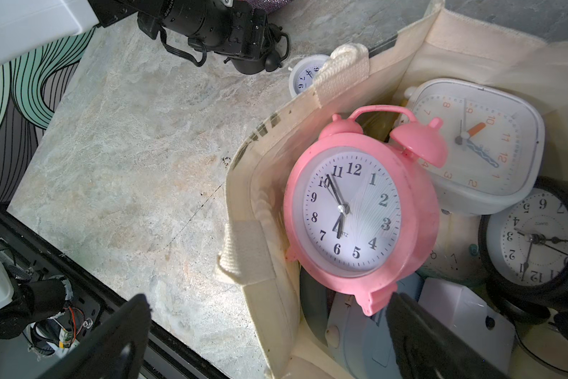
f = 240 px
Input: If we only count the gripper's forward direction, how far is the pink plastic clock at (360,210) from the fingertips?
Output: approx. 3.1 in
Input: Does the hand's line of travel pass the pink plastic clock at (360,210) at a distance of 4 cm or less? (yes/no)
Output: no
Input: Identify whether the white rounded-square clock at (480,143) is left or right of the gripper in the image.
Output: right
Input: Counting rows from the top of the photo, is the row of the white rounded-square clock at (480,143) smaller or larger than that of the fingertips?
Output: smaller
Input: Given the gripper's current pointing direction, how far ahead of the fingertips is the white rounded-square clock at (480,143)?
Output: approx. 4.4 in
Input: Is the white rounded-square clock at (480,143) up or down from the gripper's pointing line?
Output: up
